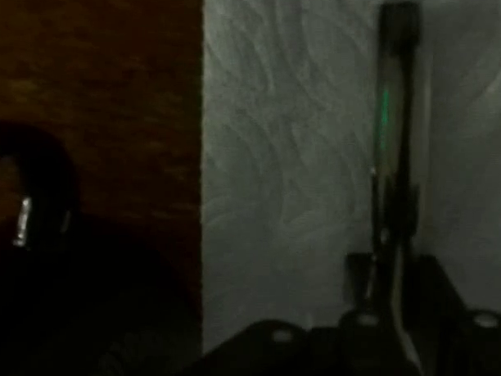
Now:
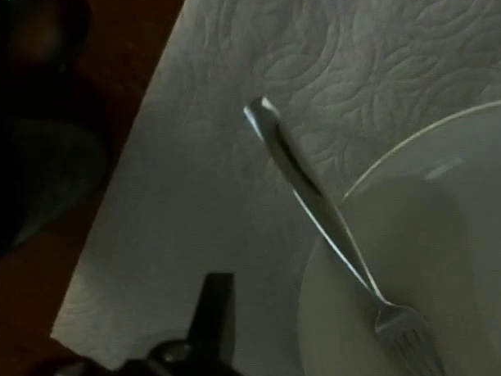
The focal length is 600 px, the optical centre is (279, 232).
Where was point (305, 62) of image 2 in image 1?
[469, 45]
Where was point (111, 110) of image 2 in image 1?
[160, 241]
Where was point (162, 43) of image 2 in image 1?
[194, 111]
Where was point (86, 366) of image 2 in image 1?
on the gripper
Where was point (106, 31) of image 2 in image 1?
[98, 125]
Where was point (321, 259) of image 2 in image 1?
out of view
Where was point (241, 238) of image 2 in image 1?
hidden
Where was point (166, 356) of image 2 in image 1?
on the gripper
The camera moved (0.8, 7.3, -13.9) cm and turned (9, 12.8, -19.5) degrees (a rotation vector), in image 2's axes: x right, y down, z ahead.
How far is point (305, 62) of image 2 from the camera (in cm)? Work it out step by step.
Match in image 1: (469, 45)
Lens distortion: small
Corrected for the turn = (469, 45) rotated by (-9, -12.8, 19.5) degrees = (360, 196)
Disparity in y = 196 − 62 = 134 px
Pixels from centre = 196 − 232 = -36 px
Depth = (focal length × move down − pixels from centre × move ahead) ÷ disparity = (600 × 7.3 − (-36) × (-13.9)) ÷ 134 = (4380 − 500.4) ÷ 134 = 3879.6 ÷ 134 = 29.0 cm
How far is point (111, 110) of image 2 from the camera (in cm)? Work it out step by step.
Match in image 1: (160, 241)
Lens distortion: small
Corrected for the turn = (160, 241) rotated by (-9, -12.8, 19.5) degrees = (0, 271)
Disparity in y = 271 − 110 = 161 px
Pixels from centre = 271 − 232 = 39 px
Depth = (focal length × move down − pixels from centre × move ahead) ÷ disparity = (600 × 7.3 − 39 × (-13.9)) ÷ 161 = (4380 − (-542.1)) ÷ 161 = 4922.1 ÷ 161 = 30.6 cm
